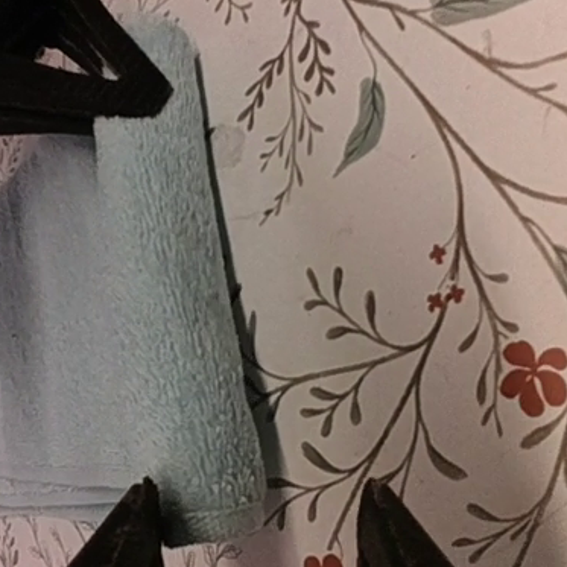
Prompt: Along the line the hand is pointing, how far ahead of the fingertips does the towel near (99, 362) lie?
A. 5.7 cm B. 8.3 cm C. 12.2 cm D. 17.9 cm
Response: B. 8.3 cm

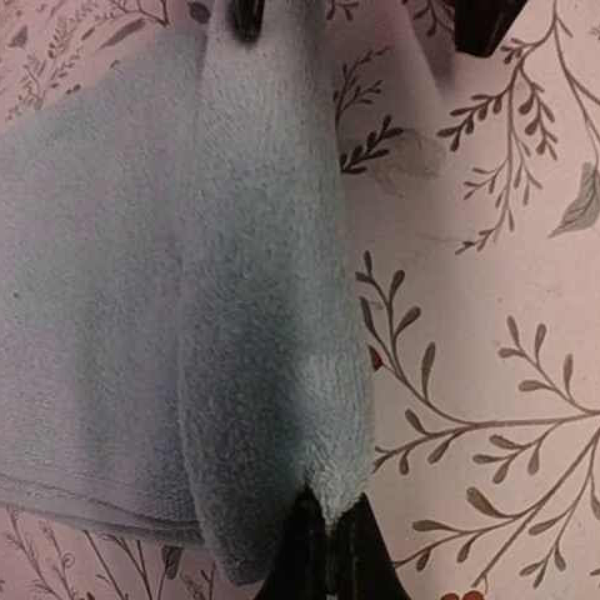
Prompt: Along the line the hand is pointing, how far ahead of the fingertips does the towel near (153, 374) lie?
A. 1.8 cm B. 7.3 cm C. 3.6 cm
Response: C. 3.6 cm

